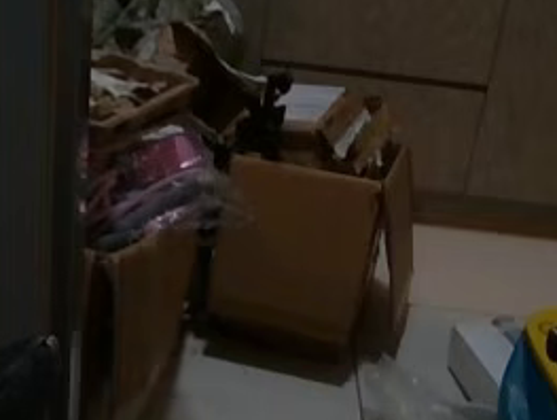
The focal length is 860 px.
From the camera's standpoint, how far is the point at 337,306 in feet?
3.601

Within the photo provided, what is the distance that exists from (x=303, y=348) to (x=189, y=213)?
34.2 centimetres

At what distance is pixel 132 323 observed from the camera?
853 mm

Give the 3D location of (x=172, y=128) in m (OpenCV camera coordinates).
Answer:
(-0.114, -0.085, 0.918)

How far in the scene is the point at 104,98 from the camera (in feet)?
2.939

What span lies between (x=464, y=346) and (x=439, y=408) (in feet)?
0.367

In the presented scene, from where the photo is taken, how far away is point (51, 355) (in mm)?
108

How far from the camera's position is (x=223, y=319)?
113.6 centimetres

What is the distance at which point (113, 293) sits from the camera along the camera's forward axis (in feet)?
2.654

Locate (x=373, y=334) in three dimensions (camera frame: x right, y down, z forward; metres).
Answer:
(0.130, 0.174, 1.206)

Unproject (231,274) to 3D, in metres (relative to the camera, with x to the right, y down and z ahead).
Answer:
(-0.062, 0.086, 1.119)

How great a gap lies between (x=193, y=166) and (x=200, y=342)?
340 millimetres

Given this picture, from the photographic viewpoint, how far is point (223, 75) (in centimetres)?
122.0

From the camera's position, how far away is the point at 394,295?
3.895 feet

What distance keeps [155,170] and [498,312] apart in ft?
2.148

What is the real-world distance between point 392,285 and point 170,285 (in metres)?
0.361

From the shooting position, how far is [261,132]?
1.124 m
